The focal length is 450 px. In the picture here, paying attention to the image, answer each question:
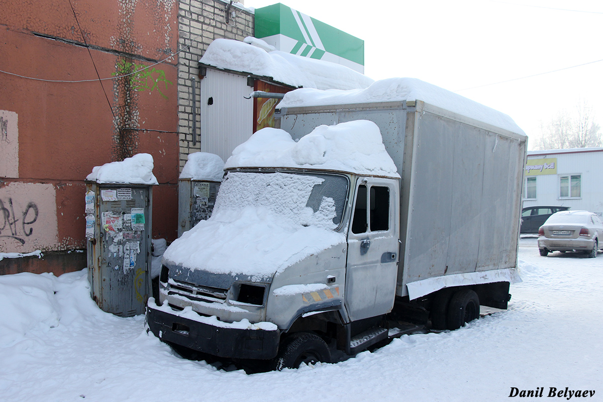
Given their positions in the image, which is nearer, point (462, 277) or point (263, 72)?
point (462, 277)

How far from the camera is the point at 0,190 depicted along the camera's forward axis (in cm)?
625

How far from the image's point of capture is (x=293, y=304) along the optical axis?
409cm

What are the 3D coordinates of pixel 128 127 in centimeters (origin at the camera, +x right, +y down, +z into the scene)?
(-304, -129, 788)

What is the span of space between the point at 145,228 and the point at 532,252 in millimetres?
15326

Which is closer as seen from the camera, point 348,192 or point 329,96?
point 348,192

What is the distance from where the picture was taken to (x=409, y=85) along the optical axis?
5645 millimetres

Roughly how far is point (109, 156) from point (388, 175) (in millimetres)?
4861

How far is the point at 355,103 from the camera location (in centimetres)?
594

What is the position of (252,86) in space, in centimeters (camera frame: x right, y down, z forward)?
(-105, -245, 960)

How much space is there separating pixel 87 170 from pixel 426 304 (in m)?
5.67

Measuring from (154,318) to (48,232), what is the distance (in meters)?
3.21

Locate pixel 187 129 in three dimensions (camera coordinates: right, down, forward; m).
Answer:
(-2.30, -1.45, 9.04)

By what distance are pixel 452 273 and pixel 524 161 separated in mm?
2951

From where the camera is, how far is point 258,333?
3.93 metres

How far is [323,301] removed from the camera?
172 inches

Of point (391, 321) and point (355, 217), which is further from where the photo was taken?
point (391, 321)

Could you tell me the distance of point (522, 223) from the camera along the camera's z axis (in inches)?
930

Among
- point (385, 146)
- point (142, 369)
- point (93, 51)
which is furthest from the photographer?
point (93, 51)

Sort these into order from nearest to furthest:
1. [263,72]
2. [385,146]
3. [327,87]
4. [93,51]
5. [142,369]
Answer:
[142,369] < [385,146] < [93,51] < [263,72] < [327,87]

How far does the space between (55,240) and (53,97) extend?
85.7 inches

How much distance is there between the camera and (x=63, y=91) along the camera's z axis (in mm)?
6961

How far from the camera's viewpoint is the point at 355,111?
19.5ft
